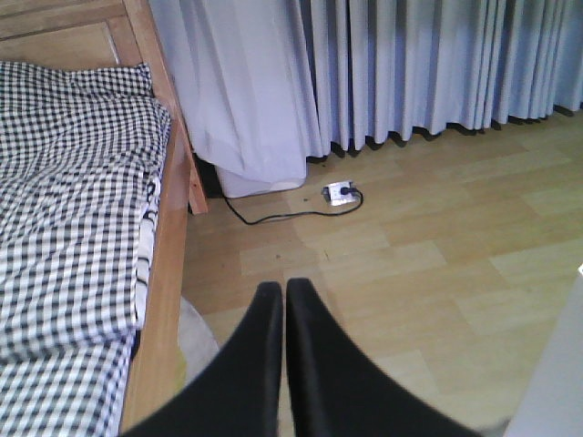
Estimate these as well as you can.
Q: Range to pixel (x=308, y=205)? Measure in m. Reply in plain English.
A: It's roughly 1.73 m from the lens.
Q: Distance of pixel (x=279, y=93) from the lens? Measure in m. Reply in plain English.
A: 1.62 m.
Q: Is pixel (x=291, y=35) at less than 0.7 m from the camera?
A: No.
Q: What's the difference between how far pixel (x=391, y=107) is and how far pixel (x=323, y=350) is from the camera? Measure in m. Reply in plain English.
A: Roughly 1.83 m.
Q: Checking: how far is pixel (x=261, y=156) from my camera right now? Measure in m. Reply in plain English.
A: I'd estimate 1.69 m.
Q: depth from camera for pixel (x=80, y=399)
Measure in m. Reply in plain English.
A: Estimated at 0.61 m.
